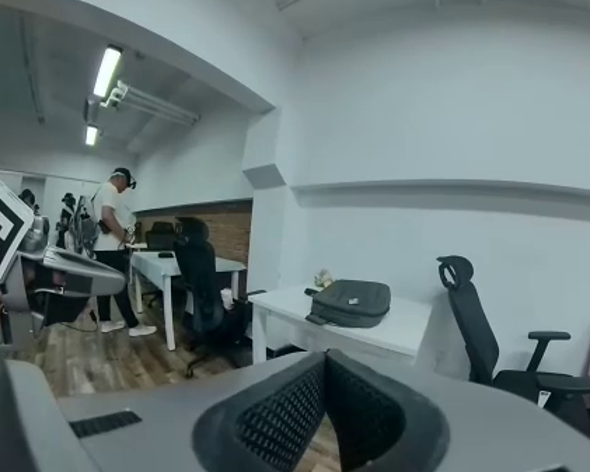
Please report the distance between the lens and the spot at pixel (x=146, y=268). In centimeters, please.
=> 197.8
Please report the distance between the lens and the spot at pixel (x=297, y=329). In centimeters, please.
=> 168.3
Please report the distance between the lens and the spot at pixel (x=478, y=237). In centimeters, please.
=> 97.9
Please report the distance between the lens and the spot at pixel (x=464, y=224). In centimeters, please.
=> 103.9
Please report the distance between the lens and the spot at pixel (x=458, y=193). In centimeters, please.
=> 107.0
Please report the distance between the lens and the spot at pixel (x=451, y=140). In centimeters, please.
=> 97.9
